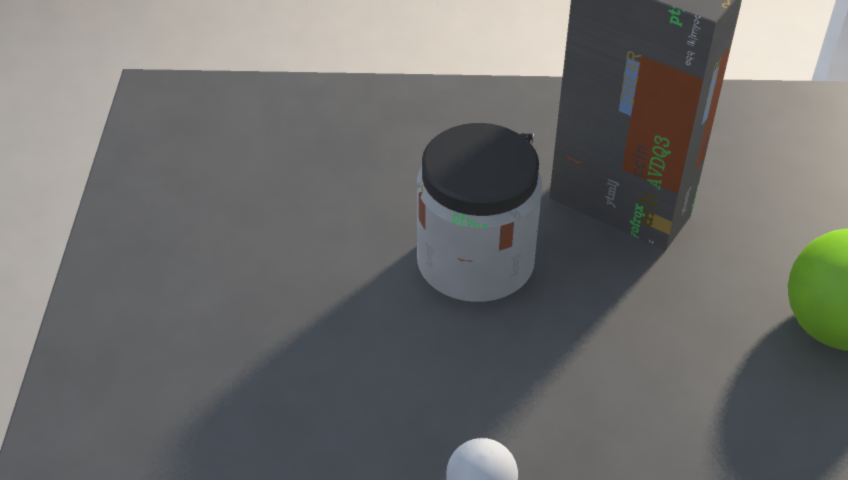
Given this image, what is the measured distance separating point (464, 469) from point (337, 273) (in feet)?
0.640

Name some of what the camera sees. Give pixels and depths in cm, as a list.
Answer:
- jar (478, 211): 70.6 cm

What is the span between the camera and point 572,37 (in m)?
0.731

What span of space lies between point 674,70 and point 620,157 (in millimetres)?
86

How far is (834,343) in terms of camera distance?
0.717 meters

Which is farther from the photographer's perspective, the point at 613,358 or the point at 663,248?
the point at 663,248

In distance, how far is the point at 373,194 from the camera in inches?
33.01

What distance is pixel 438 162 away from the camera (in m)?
0.722

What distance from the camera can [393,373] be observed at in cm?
72.9

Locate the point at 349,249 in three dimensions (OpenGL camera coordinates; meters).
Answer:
(-0.051, -0.006, -0.802)

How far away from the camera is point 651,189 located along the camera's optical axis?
0.773m

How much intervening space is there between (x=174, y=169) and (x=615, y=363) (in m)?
0.348

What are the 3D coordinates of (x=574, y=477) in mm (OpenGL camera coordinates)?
(87, -137, -678)

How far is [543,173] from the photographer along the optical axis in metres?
0.854

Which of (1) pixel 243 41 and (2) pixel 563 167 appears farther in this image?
(1) pixel 243 41

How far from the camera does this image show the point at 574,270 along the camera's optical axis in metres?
0.789

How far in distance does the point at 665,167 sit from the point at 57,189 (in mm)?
1239
